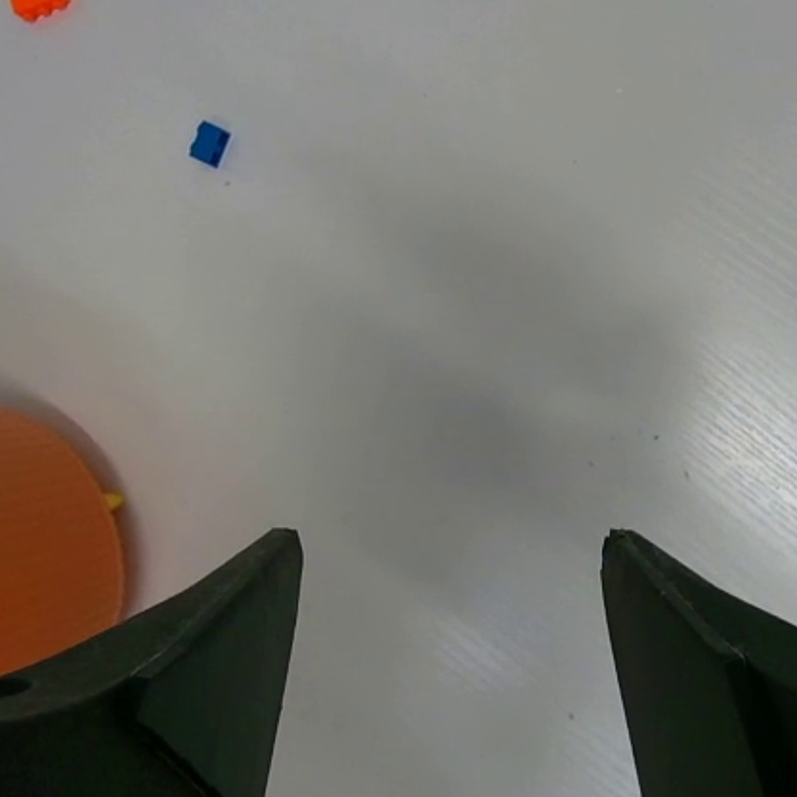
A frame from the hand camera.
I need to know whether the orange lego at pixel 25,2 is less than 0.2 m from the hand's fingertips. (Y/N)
N

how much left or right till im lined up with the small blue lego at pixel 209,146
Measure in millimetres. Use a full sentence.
The arm's lateral step to align the jaws with the small blue lego at pixel 209,146 is 100 mm to the left.

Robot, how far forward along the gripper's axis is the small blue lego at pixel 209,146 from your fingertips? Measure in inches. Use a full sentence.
In the pointing direction, the distance still to close between the jaws and the small blue lego at pixel 209,146 is 8.3 in.

